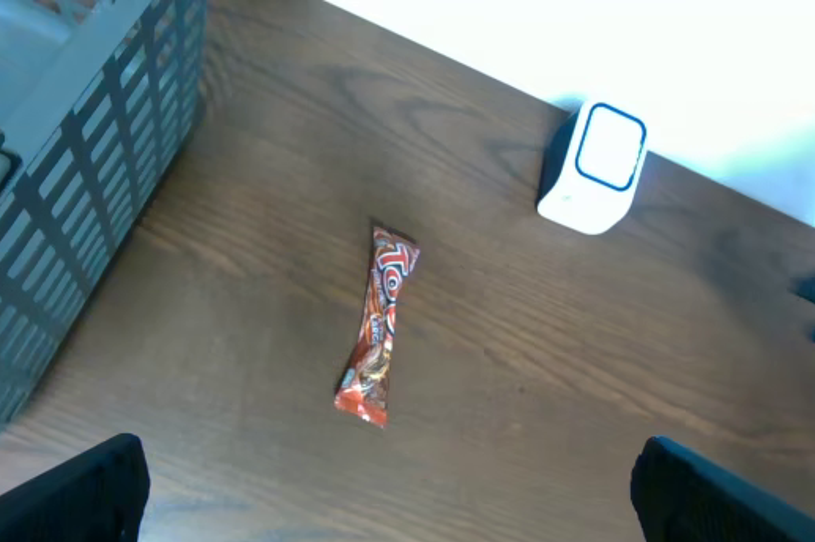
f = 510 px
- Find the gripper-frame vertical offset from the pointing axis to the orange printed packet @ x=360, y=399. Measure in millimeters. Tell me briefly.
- Move 221 mm down.
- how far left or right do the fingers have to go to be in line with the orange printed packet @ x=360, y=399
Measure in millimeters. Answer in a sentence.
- The side offset from the fingertips to the orange printed packet @ x=360, y=399 works out to 23 mm to the left.
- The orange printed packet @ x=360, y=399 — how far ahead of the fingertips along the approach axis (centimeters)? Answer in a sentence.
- The along-axis distance from the fingertips to the orange printed packet @ x=360, y=399 works out to 29.4 cm.
